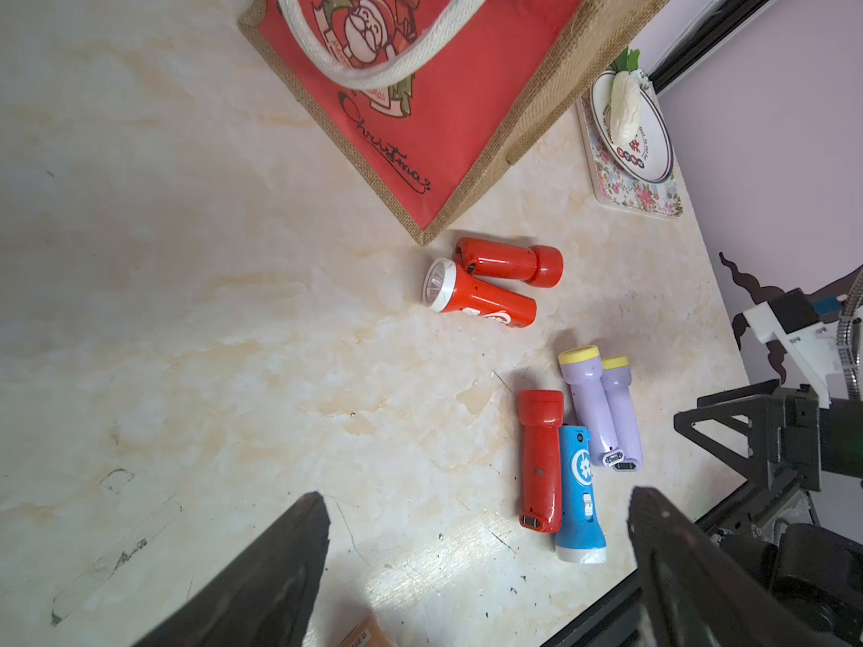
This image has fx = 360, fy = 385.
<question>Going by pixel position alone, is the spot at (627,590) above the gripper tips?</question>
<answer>No.</answer>
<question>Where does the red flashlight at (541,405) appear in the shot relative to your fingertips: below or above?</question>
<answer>The red flashlight at (541,405) appears above the fingertips in the shot.</answer>
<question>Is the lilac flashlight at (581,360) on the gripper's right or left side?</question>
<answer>Right, as far as I can tell.</answer>
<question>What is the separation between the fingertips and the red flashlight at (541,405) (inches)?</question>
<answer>Around 10.6 inches, I'd say.</answer>
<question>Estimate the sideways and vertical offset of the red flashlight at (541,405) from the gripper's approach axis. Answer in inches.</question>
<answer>The in-plane displacement from the gripper axis to the red flashlight at (541,405) amounts to 2.6 inches to the right and 5.9 inches down.</answer>
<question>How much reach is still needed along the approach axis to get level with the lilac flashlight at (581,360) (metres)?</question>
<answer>Something like 0.268 metres.</answer>
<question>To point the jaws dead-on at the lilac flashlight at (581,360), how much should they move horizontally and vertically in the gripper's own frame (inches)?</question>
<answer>You'd move 4.5 inches to the right and 5.4 inches down.</answer>
